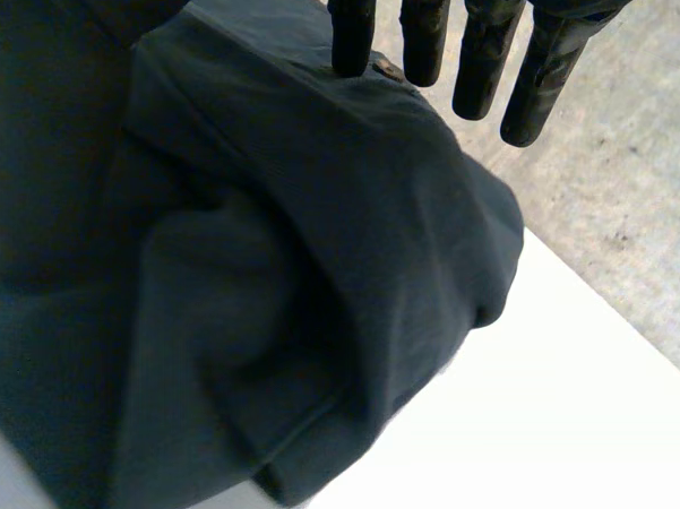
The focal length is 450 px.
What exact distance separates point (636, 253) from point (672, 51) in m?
0.260

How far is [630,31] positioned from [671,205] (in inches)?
9.32

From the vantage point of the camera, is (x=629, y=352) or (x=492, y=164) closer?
(x=629, y=352)

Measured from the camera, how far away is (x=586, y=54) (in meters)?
0.613

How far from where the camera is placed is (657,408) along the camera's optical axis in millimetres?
363

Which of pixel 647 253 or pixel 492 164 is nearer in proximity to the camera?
pixel 647 253

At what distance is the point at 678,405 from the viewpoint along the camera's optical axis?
0.415m

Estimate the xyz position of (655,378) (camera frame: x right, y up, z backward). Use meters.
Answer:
(0.309, -0.121, -0.438)

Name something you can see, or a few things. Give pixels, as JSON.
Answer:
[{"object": "dark cloth", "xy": [292, 238]}]

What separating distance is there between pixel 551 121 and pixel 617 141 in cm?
9.1

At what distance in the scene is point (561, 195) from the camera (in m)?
0.640

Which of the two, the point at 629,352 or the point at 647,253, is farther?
the point at 647,253

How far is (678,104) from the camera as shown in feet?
1.834

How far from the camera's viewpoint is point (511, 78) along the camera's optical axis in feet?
2.201

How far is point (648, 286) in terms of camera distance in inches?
23.07

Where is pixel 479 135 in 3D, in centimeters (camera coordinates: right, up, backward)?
(22.0, 18.9, -70.4)

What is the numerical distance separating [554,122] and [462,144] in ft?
0.453

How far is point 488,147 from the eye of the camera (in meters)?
0.697
